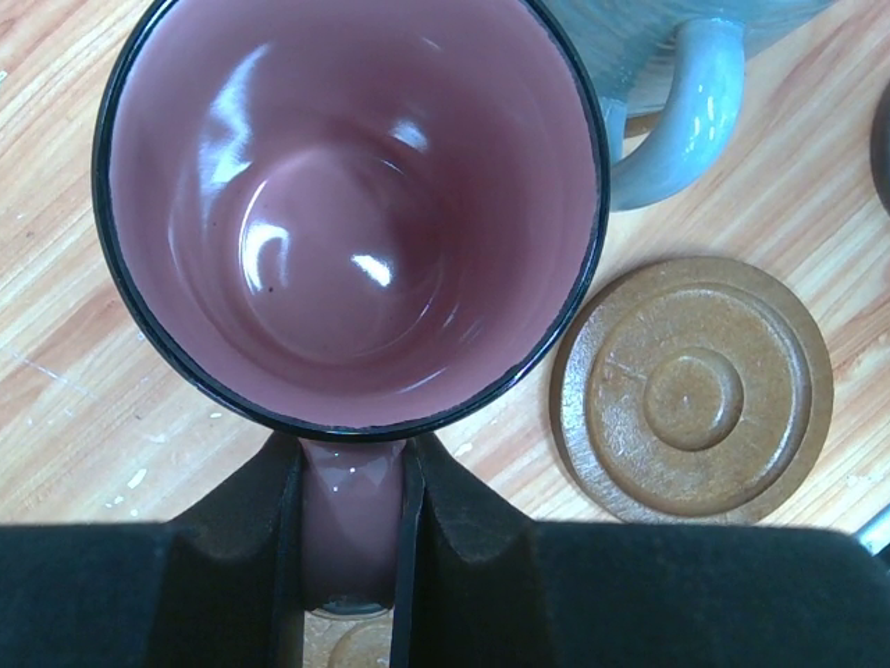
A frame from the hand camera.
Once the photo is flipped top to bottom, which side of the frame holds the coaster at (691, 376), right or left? Right.
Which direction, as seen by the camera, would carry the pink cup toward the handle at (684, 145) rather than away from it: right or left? Right.
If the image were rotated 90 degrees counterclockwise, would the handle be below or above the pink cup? Above.
